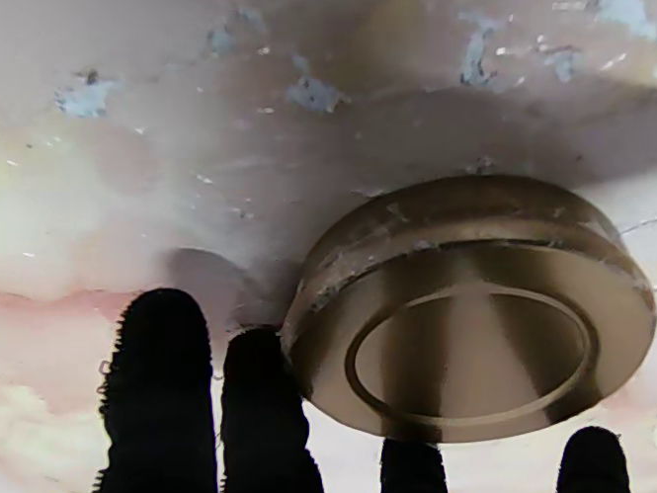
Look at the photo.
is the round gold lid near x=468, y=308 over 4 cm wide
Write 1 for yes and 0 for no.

1

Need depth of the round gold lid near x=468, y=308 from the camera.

107 mm

